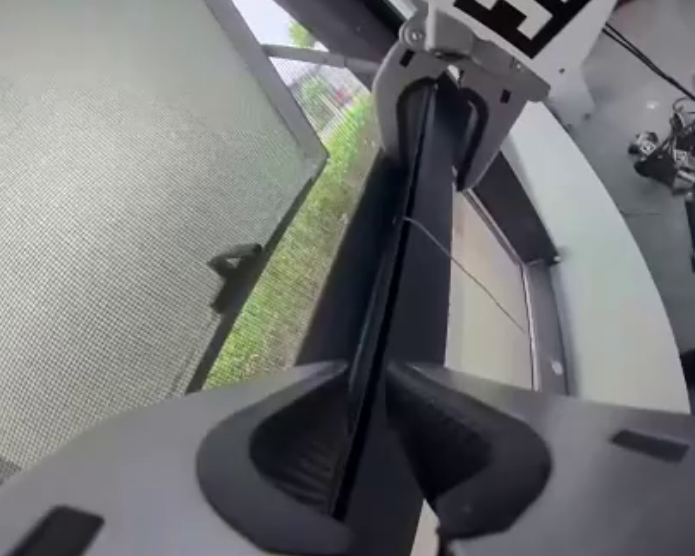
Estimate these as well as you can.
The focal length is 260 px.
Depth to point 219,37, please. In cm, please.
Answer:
Around 37.9 cm.
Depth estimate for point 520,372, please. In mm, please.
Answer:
625 mm.
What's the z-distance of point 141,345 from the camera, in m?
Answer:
It's roughly 0.310 m from the lens.
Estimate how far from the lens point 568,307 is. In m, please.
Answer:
It's about 0.639 m away.
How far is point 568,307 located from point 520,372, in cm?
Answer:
25.7 cm
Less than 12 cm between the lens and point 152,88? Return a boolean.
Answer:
False
